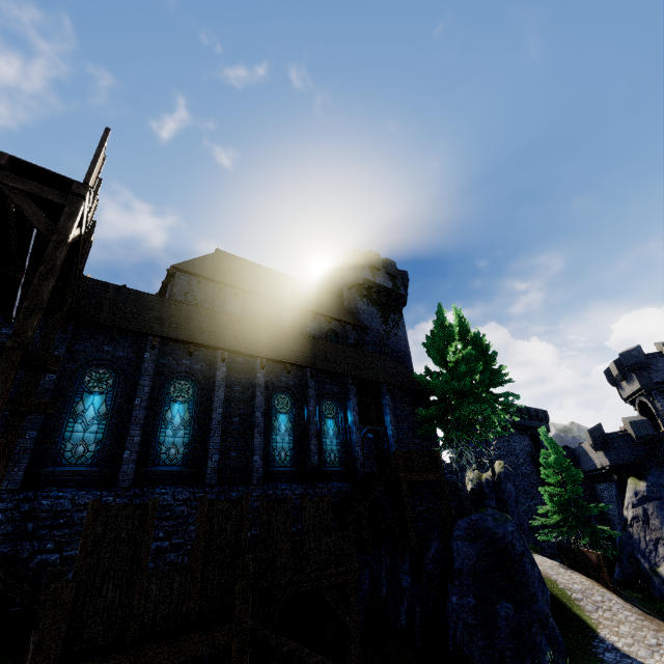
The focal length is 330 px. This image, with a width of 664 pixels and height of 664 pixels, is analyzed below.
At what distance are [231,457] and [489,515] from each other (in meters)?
12.7

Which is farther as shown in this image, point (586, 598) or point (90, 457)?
point (586, 598)

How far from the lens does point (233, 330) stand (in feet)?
58.7

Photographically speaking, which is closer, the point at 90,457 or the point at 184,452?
the point at 90,457

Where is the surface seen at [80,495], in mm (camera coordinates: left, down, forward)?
(8117, 5272, 10711)

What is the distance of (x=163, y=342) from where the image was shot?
1477cm

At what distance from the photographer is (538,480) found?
133 ft

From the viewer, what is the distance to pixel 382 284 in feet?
104

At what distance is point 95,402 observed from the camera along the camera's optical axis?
12453 mm

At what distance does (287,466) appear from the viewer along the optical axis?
16.0m

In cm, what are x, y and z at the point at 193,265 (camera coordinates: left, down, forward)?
(877, -424, 2102)

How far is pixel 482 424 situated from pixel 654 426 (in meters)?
22.3

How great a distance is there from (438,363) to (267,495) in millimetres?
13390

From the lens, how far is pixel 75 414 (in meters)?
11.9

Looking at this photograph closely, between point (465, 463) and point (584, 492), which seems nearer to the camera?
point (465, 463)

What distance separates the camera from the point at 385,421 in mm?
21000

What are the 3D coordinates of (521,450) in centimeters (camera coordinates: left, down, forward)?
(-2440, 1531, 4278)

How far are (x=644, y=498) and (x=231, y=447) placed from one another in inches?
1194

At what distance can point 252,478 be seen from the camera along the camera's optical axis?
563 inches

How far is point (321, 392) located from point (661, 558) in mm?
25743

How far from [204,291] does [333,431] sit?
11.5 metres

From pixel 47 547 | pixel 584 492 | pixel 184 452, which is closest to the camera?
pixel 47 547

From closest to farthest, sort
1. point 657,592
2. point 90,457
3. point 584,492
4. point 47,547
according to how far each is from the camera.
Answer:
1. point 47,547
2. point 90,457
3. point 657,592
4. point 584,492
